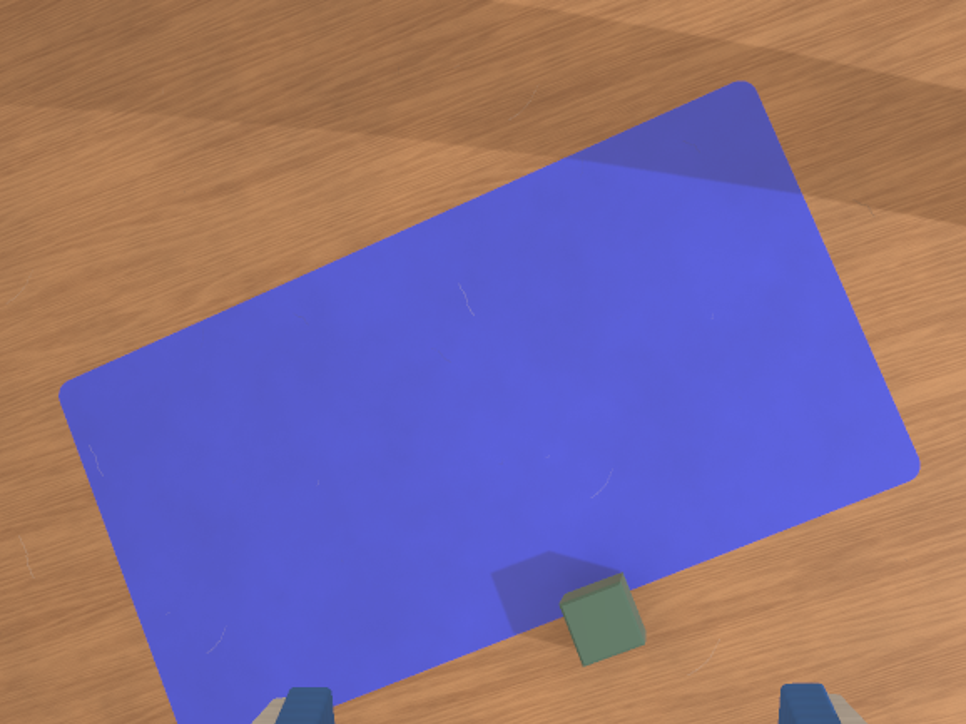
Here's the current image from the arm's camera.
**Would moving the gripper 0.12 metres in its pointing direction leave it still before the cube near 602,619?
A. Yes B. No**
A

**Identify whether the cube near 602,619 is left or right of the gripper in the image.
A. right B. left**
A

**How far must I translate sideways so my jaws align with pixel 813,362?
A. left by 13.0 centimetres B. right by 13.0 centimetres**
B

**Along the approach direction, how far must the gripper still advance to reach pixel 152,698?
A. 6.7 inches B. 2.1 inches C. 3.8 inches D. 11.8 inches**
D

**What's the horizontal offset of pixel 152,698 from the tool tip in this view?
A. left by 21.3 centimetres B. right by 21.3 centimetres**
A

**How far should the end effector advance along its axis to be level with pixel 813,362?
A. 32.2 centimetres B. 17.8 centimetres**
A

